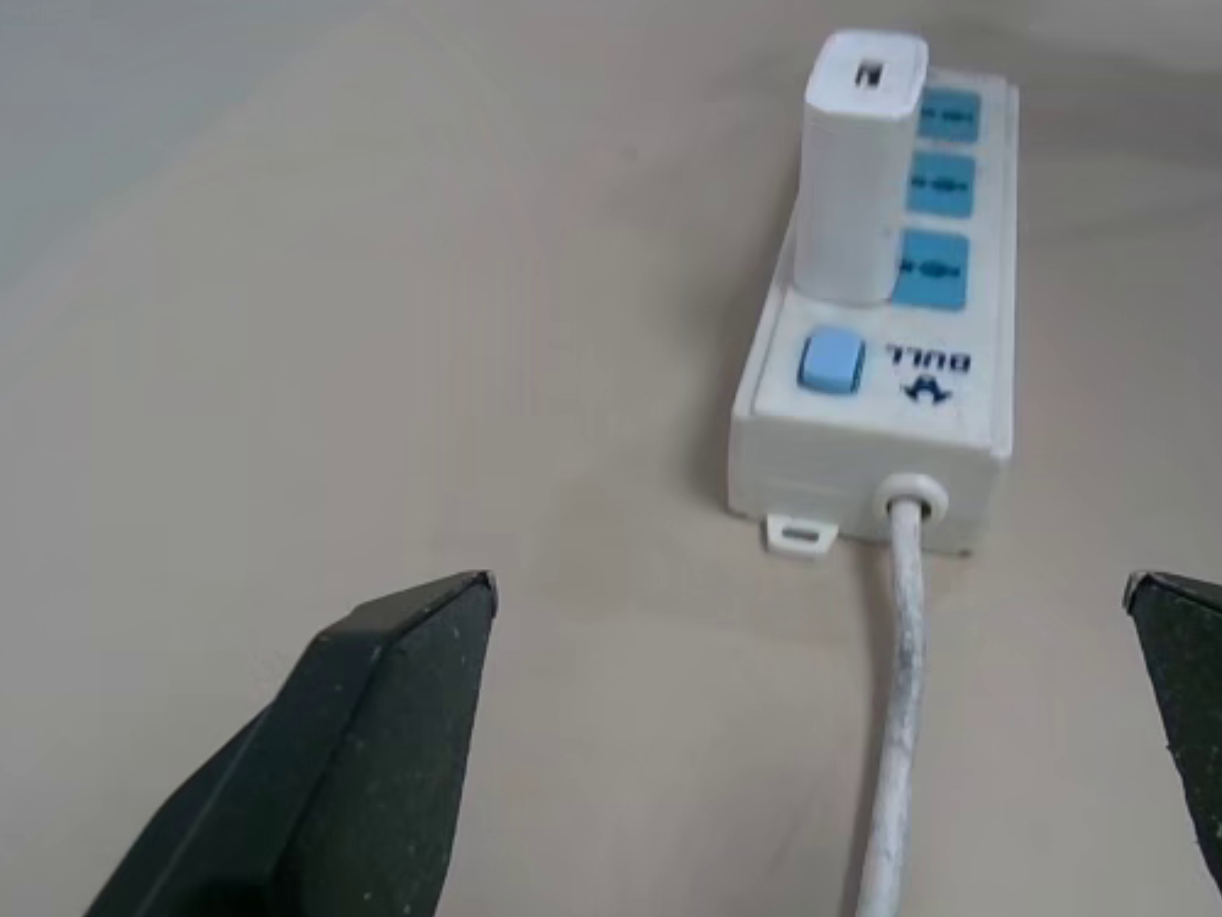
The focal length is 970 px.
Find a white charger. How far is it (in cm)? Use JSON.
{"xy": [863, 130], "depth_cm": 17.9}
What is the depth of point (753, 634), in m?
0.192
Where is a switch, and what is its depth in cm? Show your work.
Location: (834, 363)
Opposite edges: (803, 355), (860, 366)
Span in pixels = √((860 - 803)² + (366 - 355)²) = 58 px
Real span ≈ 1.2 cm
Depth = focal length · real span / span in pixels = 970 · 1.2 / 58 = 20.1 cm
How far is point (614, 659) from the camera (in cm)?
18.8
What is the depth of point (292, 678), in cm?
7.0
